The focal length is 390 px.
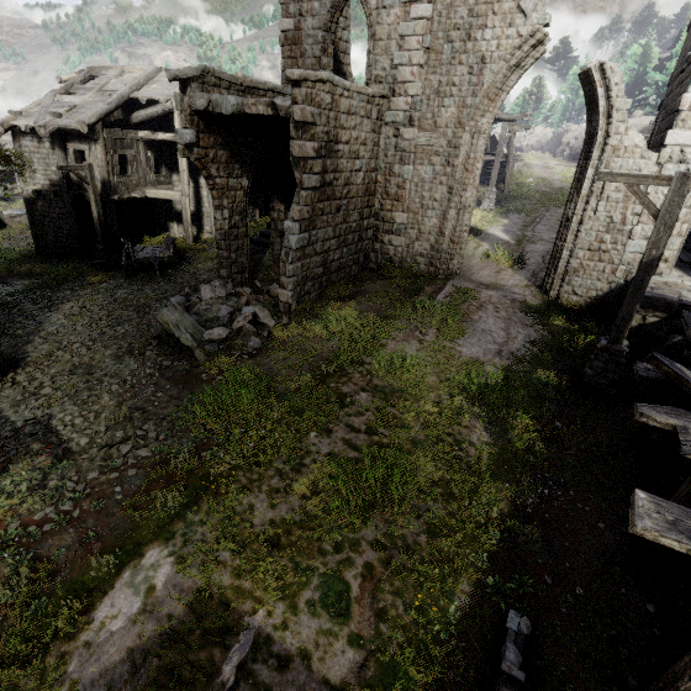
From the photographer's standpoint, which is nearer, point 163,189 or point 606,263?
point 606,263

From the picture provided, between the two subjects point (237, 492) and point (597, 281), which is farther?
point (597, 281)

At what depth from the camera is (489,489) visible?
23.1 ft

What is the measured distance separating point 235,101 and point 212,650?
11886 mm

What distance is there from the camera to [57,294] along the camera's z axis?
1469 centimetres

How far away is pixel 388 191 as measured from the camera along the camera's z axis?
14747mm

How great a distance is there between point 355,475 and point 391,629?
248 cm

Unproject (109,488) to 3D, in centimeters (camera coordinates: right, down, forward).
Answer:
(-416, 250, 694)

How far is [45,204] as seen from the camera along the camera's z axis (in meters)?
19.5

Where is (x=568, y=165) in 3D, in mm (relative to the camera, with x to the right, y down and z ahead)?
(23847, -19260, 42254)

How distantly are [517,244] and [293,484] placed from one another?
16.2 meters

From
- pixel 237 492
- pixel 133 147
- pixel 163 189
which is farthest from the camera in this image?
pixel 163 189

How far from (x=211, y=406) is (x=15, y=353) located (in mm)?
6779

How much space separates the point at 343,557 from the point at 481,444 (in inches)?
140

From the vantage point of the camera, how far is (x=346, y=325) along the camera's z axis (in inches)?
449

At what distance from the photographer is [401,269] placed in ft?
50.8

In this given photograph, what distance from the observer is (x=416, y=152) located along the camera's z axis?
1386 cm

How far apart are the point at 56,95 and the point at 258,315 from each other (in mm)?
18423

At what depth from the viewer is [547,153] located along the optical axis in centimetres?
5384

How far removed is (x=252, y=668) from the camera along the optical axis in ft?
15.5

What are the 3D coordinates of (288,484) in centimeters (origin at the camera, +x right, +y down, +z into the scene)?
(-101, 243, 697)

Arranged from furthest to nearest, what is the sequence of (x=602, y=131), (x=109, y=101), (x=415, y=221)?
(x=109, y=101)
(x=415, y=221)
(x=602, y=131)

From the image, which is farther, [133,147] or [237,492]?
[133,147]
